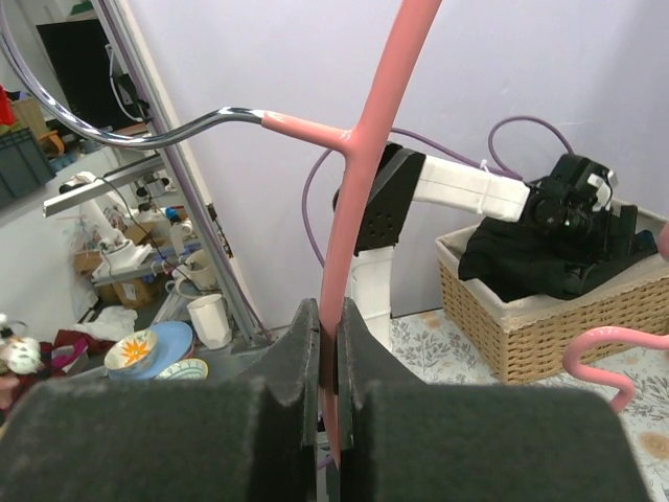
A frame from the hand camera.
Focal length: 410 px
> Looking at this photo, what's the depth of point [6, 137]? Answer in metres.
About 2.430 m
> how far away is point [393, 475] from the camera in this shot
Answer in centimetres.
About 3.1 cm
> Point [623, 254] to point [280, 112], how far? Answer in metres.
About 0.606 m
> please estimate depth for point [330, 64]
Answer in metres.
About 0.715 m
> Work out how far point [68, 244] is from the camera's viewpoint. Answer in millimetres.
About 2840 mm
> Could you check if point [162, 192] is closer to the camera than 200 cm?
Yep
